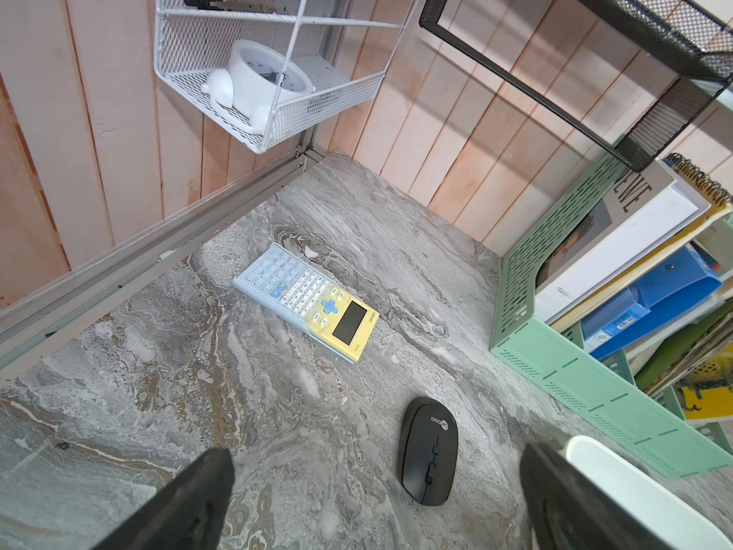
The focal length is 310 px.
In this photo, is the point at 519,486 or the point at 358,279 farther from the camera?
the point at 358,279

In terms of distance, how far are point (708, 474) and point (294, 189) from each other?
78.1 cm

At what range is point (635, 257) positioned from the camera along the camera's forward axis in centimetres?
34.4

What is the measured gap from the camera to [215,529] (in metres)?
0.08

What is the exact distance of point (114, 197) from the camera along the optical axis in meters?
0.34

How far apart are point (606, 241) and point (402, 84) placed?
1.347 ft

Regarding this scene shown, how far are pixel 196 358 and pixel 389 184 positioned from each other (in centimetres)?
48.1

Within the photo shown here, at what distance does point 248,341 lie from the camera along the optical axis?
0.32 metres

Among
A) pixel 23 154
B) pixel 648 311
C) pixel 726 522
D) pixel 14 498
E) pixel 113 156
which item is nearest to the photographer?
pixel 14 498

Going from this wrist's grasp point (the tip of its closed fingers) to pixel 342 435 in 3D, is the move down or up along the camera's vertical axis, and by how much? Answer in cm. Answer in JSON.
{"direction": "down", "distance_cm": 9.3}

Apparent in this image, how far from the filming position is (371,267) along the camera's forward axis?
464 millimetres

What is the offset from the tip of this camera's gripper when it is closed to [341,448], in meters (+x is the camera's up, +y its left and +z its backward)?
(-0.100, 0.027, -0.193)

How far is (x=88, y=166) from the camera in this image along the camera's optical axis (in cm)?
30.2

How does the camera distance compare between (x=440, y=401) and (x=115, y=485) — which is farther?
(x=440, y=401)

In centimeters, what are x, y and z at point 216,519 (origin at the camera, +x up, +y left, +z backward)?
(-6.2, 4.1, -8.3)

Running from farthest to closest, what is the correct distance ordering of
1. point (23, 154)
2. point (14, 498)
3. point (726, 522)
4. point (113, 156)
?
1. point (726, 522)
2. point (113, 156)
3. point (23, 154)
4. point (14, 498)

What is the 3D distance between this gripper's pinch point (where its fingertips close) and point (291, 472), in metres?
0.21

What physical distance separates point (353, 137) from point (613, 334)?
54.1 centimetres

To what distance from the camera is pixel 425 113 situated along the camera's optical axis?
0.57 metres

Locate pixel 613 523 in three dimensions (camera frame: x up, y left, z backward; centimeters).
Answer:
(-4.6, -4.9, -5.8)

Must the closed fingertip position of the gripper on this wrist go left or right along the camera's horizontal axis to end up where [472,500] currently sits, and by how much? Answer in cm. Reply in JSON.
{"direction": "right", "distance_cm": 10.4}

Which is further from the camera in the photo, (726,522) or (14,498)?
(726,522)

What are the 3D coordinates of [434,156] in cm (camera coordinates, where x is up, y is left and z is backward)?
(21.4, -13.4, -59.9)

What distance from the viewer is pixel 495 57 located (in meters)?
0.47

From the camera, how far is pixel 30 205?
0.27 metres

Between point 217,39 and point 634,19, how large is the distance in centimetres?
45.5

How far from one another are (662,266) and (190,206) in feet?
2.04
